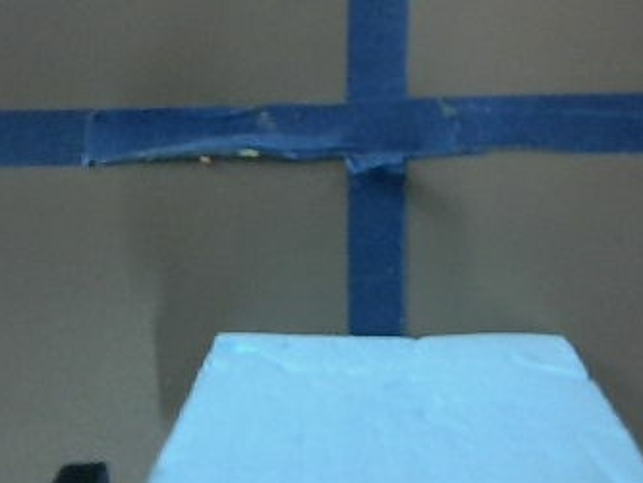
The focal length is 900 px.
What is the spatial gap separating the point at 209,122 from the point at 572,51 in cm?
6.1

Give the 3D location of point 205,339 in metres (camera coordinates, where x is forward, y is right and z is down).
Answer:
(0.160, -0.020, 0.017)

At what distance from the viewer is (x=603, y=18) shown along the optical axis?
0.143 metres

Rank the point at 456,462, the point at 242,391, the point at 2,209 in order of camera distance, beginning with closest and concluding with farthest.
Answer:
the point at 456,462
the point at 242,391
the point at 2,209

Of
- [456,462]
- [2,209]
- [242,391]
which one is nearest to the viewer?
[456,462]

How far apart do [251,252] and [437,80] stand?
0.043 metres

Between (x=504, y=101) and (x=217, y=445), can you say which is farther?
(x=504, y=101)

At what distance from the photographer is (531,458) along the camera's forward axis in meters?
0.114

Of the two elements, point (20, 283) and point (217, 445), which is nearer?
point (217, 445)

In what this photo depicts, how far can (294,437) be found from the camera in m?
0.120

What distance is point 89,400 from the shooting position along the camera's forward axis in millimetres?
165

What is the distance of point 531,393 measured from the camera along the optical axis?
0.134 meters

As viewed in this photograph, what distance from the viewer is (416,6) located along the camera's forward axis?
0.474ft

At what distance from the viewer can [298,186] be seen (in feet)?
0.501

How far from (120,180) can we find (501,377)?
71 mm

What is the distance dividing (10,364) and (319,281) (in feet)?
0.191

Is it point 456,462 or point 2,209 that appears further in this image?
point 2,209

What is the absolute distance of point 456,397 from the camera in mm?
132

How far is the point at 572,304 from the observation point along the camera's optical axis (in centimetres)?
15.5

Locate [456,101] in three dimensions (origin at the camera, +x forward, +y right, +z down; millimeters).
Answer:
(148, 22, -23)

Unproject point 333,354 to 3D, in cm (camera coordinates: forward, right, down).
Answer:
(14.9, 0.2, 1.8)

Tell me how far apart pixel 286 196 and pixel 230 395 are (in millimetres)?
37

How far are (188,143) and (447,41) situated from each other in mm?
47
